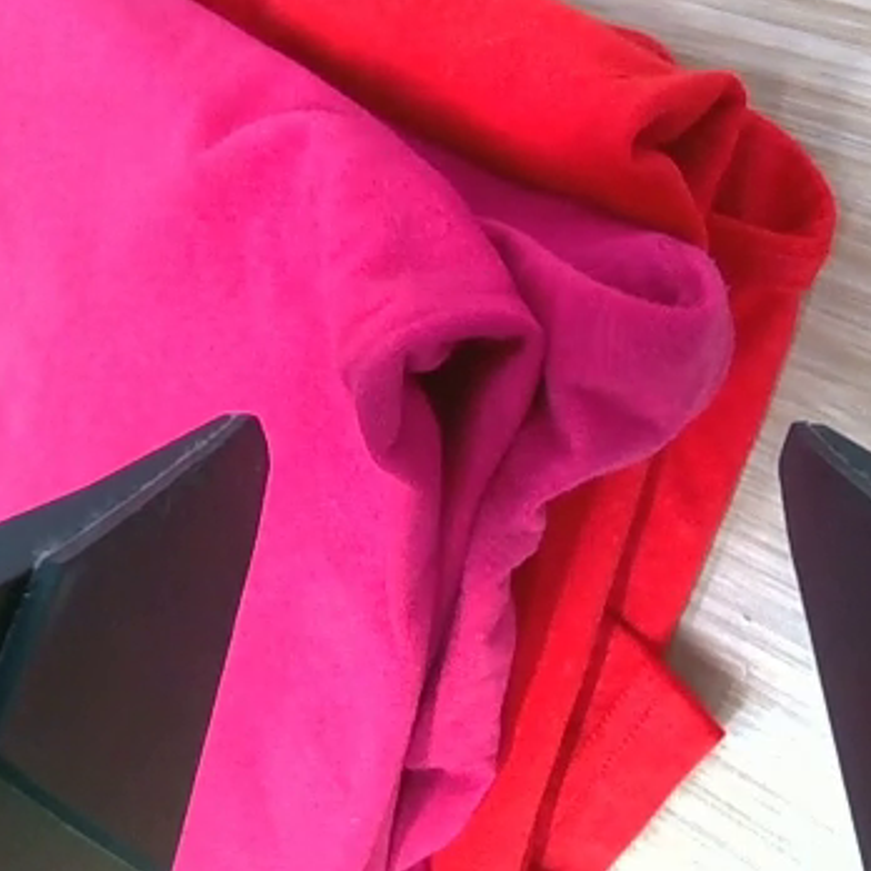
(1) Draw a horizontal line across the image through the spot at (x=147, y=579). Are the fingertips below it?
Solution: No.
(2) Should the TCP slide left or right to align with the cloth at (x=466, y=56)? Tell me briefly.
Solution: From what I can see, left.
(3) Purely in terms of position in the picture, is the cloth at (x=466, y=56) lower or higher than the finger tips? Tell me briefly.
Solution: The cloth at (x=466, y=56) is higher in the picture.
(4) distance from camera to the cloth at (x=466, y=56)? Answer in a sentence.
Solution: It's about 7.2 inches away.
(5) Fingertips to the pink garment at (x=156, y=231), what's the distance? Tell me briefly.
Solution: Estimated at 3.8 inches.
